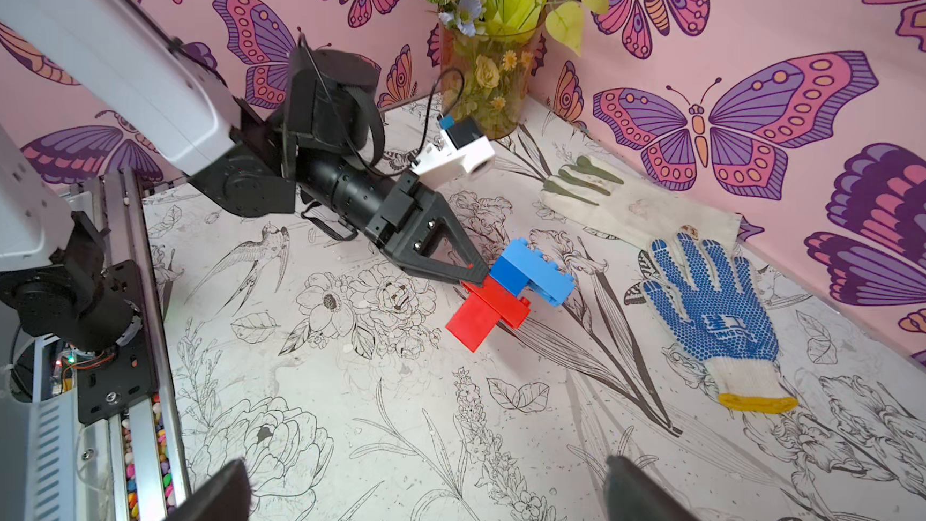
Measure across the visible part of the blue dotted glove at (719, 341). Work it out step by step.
True size ≈ 21.5 cm
Opposite edges: (681, 233), (744, 409)
Size in the image = √((744 - 681)² + (409 - 233)²) = 187 px
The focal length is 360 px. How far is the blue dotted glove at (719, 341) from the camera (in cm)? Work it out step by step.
Depth = focal length · true size / size in the image = 360 · 21.5 / 187 = 41.4 cm
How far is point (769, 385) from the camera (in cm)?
38.1
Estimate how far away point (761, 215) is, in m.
0.500
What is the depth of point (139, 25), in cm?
22.7
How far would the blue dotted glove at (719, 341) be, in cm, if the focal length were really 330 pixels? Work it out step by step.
Depth = focal length · true size / size in the image = 330 · 21.5 / 187 = 37.9 cm
